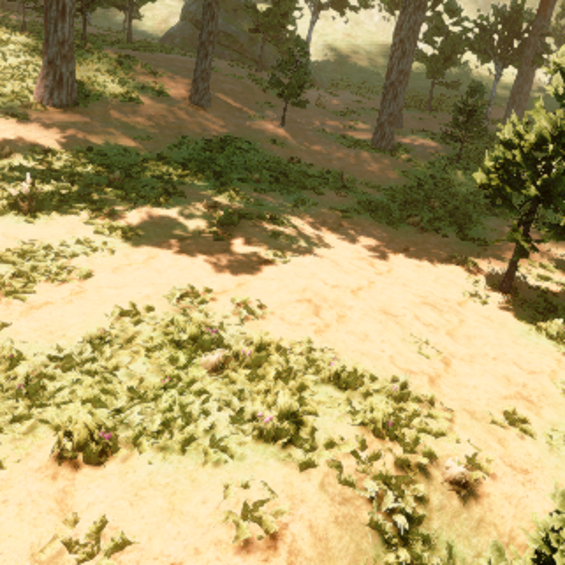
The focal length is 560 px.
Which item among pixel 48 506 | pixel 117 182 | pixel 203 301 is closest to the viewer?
pixel 48 506

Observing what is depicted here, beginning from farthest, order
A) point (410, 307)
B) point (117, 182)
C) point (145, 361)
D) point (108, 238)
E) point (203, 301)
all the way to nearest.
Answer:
point (117, 182), point (108, 238), point (410, 307), point (203, 301), point (145, 361)

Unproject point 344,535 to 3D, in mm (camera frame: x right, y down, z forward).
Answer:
(732, 2840, 6516)

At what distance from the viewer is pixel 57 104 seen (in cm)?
1910

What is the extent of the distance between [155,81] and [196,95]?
206 centimetres

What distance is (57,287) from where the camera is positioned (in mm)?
10416

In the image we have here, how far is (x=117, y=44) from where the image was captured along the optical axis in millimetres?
26353

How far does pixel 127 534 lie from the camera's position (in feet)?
19.7

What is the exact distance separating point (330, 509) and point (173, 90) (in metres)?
20.0

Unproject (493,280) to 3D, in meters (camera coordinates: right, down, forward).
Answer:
(5.80, -0.08, 14.86)

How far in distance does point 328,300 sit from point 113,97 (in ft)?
45.3

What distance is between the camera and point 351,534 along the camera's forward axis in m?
6.57

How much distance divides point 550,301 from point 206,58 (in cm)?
1555

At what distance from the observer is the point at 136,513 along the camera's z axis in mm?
6189

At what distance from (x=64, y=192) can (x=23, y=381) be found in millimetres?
8322

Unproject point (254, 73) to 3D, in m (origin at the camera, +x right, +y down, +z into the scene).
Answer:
(-1.36, -11.07, 29.23)

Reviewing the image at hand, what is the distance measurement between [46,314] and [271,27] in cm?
2358

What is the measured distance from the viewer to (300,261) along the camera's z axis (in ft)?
42.2

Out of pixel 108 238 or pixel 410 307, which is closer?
pixel 410 307

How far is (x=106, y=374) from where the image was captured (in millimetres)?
8234

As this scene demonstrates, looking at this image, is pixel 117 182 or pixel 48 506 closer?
pixel 48 506

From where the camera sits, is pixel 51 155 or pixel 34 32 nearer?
pixel 51 155

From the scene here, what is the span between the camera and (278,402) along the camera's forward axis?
7312mm
